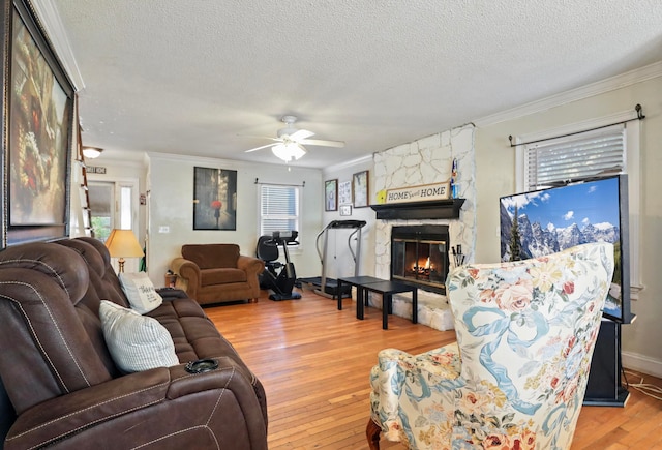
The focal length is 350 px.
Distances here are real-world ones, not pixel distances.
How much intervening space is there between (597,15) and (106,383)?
9.67 ft

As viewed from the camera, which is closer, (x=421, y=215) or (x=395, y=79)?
(x=395, y=79)

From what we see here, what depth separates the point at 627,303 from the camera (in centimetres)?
217

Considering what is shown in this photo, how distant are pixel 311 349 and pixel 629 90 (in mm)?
3452

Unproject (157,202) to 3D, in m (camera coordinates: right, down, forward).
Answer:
(-2.82, -0.37, 5.70)

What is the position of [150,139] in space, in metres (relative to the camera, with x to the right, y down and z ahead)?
(-2.49, -1.18, 4.82)

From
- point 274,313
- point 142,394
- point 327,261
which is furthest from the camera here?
point 327,261

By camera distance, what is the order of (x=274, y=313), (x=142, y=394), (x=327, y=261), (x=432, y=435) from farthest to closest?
1. (x=327, y=261)
2. (x=274, y=313)
3. (x=432, y=435)
4. (x=142, y=394)

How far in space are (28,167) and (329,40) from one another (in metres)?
1.81

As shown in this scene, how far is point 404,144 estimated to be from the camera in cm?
497

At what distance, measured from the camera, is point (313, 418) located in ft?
7.04

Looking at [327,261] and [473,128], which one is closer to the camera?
[473,128]

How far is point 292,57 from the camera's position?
2486mm

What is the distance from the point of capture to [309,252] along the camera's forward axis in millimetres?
7152

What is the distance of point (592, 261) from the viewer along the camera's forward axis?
119cm

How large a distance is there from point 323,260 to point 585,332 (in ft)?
15.9

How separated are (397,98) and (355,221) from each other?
2.68 m

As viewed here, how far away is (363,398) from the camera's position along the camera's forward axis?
94.2 inches

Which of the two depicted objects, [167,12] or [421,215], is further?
[421,215]

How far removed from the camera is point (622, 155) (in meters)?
2.82

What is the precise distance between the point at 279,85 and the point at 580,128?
2.64m

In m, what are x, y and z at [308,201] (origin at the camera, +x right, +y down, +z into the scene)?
(-0.45, -0.48, 7.11)

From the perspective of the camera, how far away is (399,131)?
4.38 metres
